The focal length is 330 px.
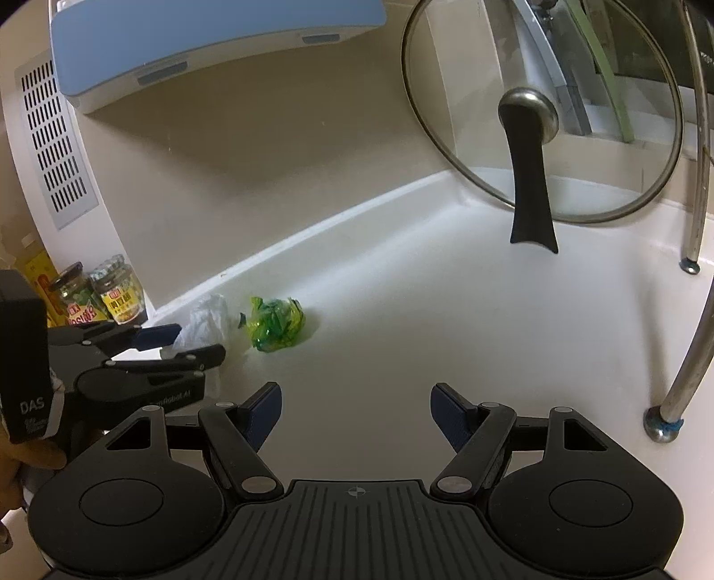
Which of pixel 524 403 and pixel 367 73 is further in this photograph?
pixel 367 73

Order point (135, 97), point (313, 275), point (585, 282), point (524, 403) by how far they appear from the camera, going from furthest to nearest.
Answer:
point (313, 275) > point (585, 282) > point (135, 97) > point (524, 403)

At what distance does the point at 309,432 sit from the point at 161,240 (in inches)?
8.67

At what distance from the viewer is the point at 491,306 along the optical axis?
0.900 feet

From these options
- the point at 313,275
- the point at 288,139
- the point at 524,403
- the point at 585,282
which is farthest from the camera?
the point at 313,275

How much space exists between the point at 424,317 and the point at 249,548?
0.257 metres

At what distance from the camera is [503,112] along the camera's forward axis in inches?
10.17

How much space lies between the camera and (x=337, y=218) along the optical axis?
379mm

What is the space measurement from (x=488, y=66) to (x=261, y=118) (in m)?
0.315

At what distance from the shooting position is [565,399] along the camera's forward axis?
17.8 centimetres

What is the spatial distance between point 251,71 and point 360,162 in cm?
17.0

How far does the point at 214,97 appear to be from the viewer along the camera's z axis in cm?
25.3

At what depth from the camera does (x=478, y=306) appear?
27.9cm

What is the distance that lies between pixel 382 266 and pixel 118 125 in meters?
0.316

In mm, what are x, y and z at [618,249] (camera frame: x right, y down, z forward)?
(302, -68, 293)

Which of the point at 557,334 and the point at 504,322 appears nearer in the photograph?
the point at 557,334

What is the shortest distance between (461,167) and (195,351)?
1.319 feet

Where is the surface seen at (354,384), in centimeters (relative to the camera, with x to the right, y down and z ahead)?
(0.0, 5.5, 23.9)

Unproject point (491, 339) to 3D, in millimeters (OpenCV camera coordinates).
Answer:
(104, 24, 241)

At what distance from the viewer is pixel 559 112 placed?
1.058 ft

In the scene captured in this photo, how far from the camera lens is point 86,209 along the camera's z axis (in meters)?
0.370

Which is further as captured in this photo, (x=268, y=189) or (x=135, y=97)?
(x=268, y=189)

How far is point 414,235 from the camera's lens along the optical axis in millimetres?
427
